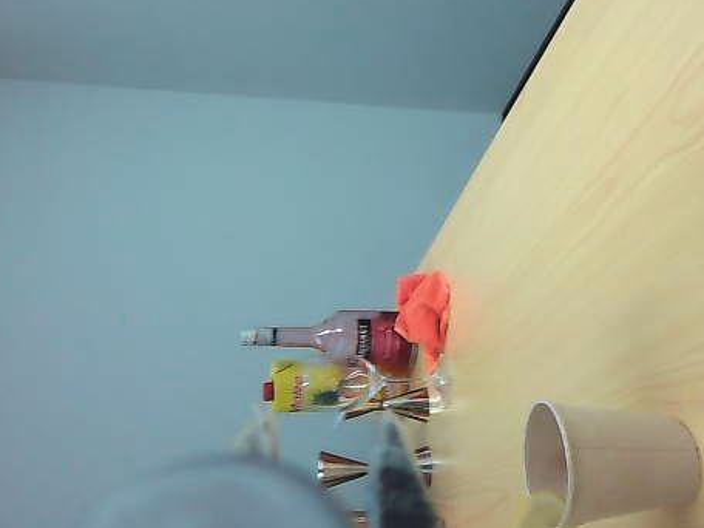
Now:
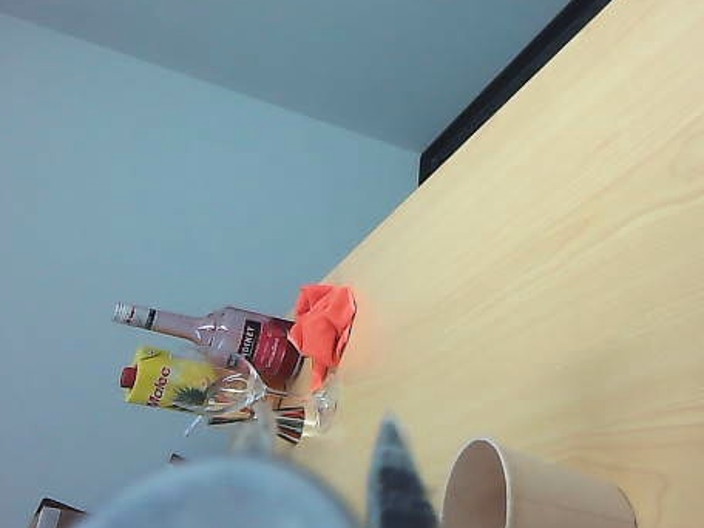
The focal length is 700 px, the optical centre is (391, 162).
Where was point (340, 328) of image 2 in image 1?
[439, 310]
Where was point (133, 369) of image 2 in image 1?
[270, 383]
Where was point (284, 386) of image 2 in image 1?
[407, 372]
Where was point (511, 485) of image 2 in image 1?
[568, 439]
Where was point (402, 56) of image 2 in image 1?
[457, 27]
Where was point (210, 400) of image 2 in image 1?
[341, 397]
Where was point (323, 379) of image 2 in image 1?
[435, 359]
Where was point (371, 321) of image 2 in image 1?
[464, 300]
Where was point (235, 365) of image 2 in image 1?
[355, 362]
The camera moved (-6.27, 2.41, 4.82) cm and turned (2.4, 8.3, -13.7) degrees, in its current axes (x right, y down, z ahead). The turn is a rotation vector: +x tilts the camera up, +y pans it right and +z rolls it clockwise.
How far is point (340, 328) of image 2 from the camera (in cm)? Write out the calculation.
Match in image 1: (439, 310)
Lens distortion: small
Without the rotation = (439, 310) rotated by (-2.4, -8.3, 13.7) degrees = (298, 337)
Shift in x = 298 - 340 = -42 px
Pixels from centre = 298 - 391 = -93 px
Depth = (focal length * move right - pixels from centre * move ahead) / shift = (700 * (-6.27) - (-93) * 4.82) / (-42) = (-4389 - (-448.26)) / (-42) = -3940.74 / (-42) = 93.8 cm
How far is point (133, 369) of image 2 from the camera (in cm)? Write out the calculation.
Match in image 1: (270, 383)
Lens distortion: small
Without the rotation = (270, 383) rotated by (-2.4, -8.3, 13.7) degrees = (104, 376)
Shift in x = 104 - 133 = -29 px
Pixels from centre = 104 - 391 = -287 px
Depth = (focal length * move right - pixels from centre * move ahead) / shift = (700 * (-6.27) - (-287) * 4.82) / (-29) = (-4389 - (-1383.34)) / (-29) = -3005.66 / (-29) = 103.6 cm
